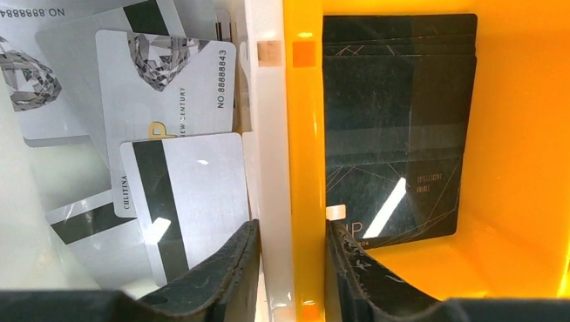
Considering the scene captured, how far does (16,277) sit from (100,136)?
0.09 m

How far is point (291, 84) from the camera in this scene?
4.45 inches

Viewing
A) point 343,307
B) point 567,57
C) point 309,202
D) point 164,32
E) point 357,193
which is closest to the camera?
point 343,307

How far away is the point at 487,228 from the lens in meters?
0.19

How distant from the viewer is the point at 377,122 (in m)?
0.19

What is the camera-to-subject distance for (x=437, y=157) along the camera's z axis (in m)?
0.20

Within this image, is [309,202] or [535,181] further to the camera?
[535,181]

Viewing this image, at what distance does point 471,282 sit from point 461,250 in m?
0.02

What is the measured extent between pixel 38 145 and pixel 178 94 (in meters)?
0.07

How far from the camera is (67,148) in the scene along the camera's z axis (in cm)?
18.7

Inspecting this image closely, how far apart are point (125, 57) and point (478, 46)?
172mm

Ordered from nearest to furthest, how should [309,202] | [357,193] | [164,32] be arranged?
[309,202], [164,32], [357,193]

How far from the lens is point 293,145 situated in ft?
0.39

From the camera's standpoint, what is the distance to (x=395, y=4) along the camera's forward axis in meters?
0.18

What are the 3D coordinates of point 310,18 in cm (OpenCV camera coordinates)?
(0.8, -4.1, 10.9)

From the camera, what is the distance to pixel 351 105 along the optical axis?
0.19 m

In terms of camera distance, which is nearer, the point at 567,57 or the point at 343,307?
the point at 343,307

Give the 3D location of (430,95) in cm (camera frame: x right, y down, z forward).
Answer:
(7.5, -3.4, 19.3)

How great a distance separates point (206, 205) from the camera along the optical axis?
19.4 cm

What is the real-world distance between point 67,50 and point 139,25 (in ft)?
0.11

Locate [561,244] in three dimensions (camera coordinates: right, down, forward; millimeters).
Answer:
(116, 35, 149)

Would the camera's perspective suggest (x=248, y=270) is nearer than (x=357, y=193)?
Yes

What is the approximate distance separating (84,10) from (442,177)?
19.4cm
